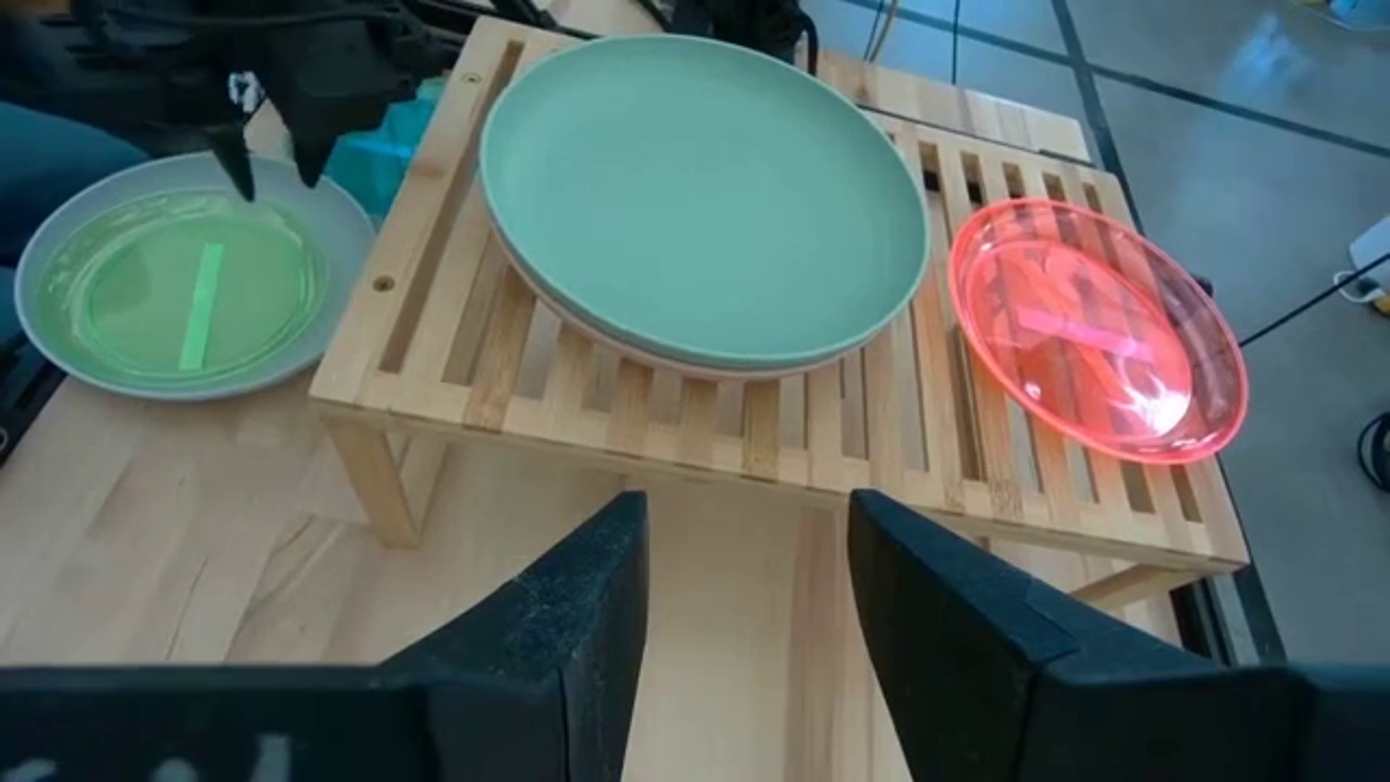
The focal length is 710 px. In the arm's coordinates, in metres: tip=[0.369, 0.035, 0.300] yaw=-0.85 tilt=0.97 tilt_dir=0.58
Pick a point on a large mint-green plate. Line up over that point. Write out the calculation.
Large mint-green plate: pixel (700, 194)
Spot straight below the gripper: (587, 760)
Gap right in the image: about 0.013 m
Gap up in the image: about 0.187 m
Image right, in the arm's axes = (cos(yaw), sin(yaw)) = (cos(-0.85), sin(-0.85)) = (0.660, -0.751)
Image up, in the arm's axes = (-sin(yaw), cos(yaw)) = (0.751, 0.660)
Move = gap right * image right + gap up * image up = 0.013 * (0.660, -0.751) + 0.187 * (0.751, 0.660) = (0.149, 0.114) m
New position = tip + move = (0.369, 0.035) + (0.149, 0.114) = (0.518, 0.149) m
Length of the move = sqrt(0.149^2 + 0.114^2) = 0.188 m
Lined up to begin with (within 0.02 m)? 0.188 >= 0.02, so no
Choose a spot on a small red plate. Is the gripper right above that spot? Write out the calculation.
Small red plate: pixel (1097, 326)
Spot straight below the gripper: (587, 760)
Gap right in the image: about 0.218 m
Gap up in the image: about 0.173 m
Image right, in the arm's axes = (cos(yaw), sin(yaw)) = (cos(-0.85), sin(-0.85)) = (0.660, -0.751)
Image up, in the arm's axes = (-sin(yaw), cos(yaw)) = (0.751, 0.660)
Move = gap right * image right + gap up * image up = 0.218 * (0.660, -0.751) + 0.173 * (0.751, 0.660) = (0.274, -0.050) m
New position = tip + move = (0.369, 0.035) + (0.274, -0.050) = (0.643, -0.015) m
Length of the move = sqrt(0.274^2 + (-0.050)^2) = 0.279 m
Lined up (within 0.02 m)? 0.279 >= 0.02, so no
